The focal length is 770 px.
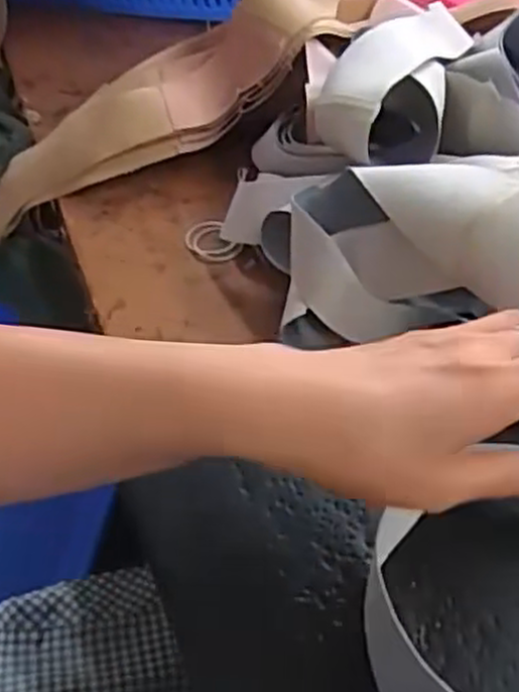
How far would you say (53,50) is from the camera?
2.693ft

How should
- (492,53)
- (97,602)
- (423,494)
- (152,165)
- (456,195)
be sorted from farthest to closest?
(152,165) > (492,53) > (97,602) > (456,195) > (423,494)

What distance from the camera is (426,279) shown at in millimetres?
457

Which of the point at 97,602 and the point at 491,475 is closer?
the point at 491,475

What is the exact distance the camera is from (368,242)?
499 mm

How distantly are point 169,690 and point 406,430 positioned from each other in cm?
28.3

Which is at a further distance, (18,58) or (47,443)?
(18,58)

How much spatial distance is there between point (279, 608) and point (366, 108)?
0.326m

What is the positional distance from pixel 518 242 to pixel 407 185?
3.32 inches

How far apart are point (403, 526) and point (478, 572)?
0.045m

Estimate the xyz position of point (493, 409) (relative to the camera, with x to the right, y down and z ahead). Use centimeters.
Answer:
(9.2, 2.4, 29.7)

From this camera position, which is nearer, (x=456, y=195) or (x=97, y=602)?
(x=456, y=195)

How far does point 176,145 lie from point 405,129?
19.3cm

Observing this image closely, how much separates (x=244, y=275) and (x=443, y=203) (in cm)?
18.9

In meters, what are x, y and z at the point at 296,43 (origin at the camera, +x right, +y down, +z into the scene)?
(0.031, -0.245, 0.614)

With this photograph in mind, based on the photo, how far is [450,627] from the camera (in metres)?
0.383

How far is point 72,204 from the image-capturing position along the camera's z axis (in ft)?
2.128

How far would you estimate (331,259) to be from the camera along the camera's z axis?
47.3cm

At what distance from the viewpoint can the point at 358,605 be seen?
395 millimetres

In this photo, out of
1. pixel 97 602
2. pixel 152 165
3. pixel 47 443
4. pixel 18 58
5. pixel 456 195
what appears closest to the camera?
pixel 47 443

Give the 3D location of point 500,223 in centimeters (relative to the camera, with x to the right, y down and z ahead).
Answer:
(13.3, -6.8, 41.3)

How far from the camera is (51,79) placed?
0.769m

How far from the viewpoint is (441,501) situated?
0.306 m
